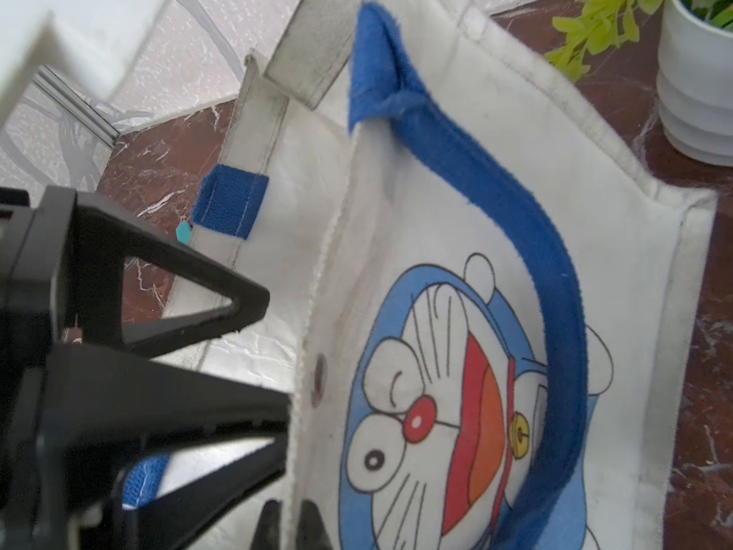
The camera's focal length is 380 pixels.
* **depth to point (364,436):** 0.109 m
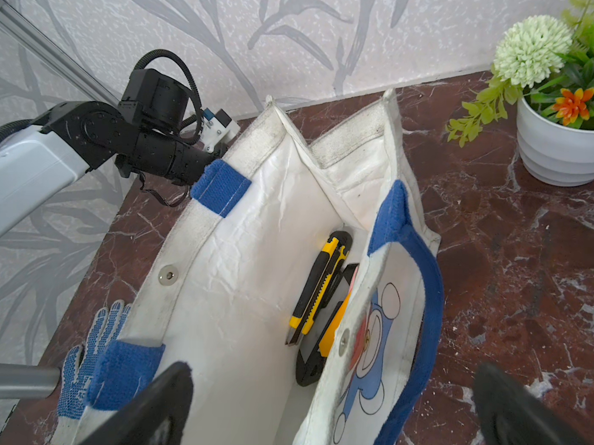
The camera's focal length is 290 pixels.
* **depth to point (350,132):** 0.209 m
